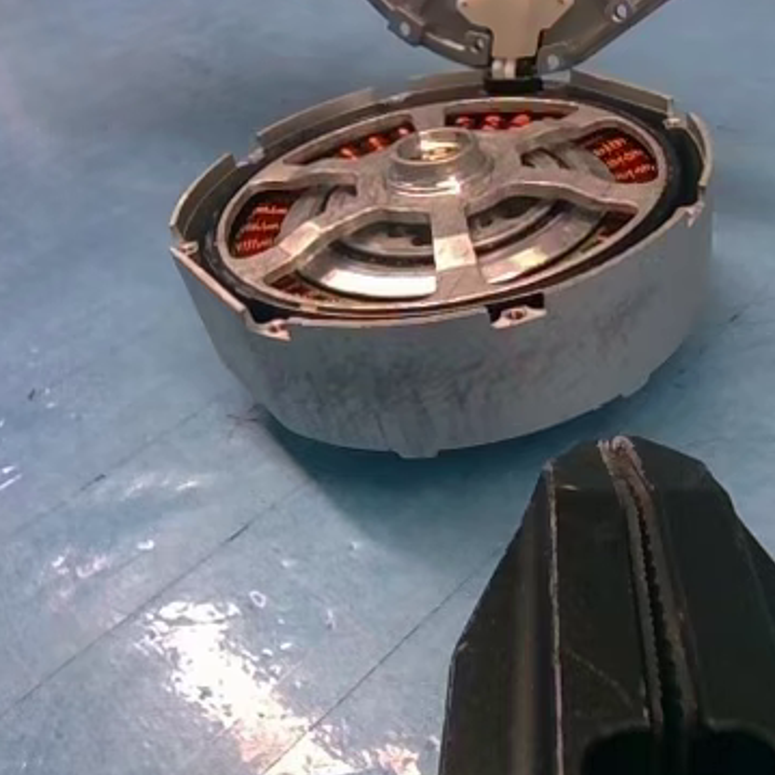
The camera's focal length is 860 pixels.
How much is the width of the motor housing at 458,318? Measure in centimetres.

Looks like 8.8cm.

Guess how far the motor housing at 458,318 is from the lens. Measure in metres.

Roughly 0.123m.

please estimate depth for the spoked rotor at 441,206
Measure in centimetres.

Looks like 15.3cm.

